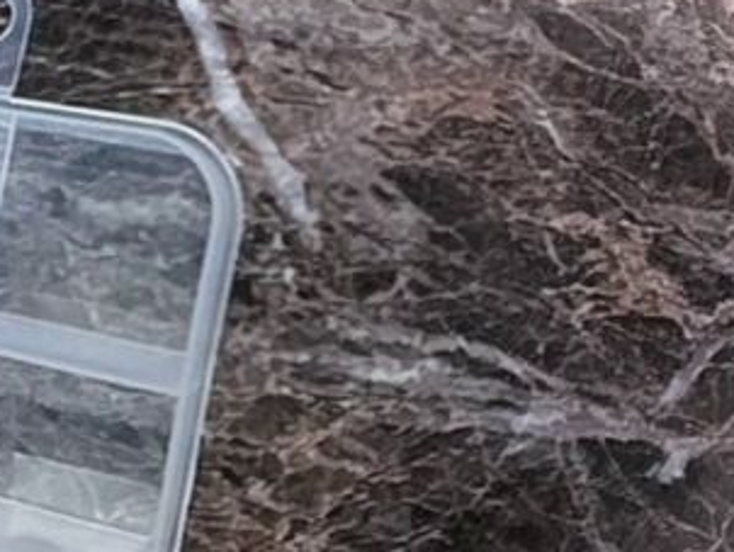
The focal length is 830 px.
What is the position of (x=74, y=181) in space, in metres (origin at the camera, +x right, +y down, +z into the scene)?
(-0.036, -0.012, 0.098)

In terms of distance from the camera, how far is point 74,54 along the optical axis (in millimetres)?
97

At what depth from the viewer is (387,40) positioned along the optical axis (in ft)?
0.323

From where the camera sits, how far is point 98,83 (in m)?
0.098

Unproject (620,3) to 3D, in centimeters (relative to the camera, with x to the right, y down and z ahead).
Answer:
(3.3, -3.4, 9.9)

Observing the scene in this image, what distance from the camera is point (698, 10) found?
3.92 inches

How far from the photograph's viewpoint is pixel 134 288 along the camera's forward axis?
0.325ft

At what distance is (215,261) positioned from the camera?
0.326 feet

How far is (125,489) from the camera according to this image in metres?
0.101

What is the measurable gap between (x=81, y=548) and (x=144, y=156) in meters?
0.051

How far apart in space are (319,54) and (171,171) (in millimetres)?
23

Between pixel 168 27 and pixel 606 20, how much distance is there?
54mm

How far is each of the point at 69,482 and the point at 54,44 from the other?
0.056 meters

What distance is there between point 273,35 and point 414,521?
6.3 cm

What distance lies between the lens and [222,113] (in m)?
0.098

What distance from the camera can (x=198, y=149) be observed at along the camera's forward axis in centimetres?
9.9

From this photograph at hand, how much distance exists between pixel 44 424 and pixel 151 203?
0.032 metres

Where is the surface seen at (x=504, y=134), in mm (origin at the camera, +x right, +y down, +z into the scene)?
(17, -17, 100)
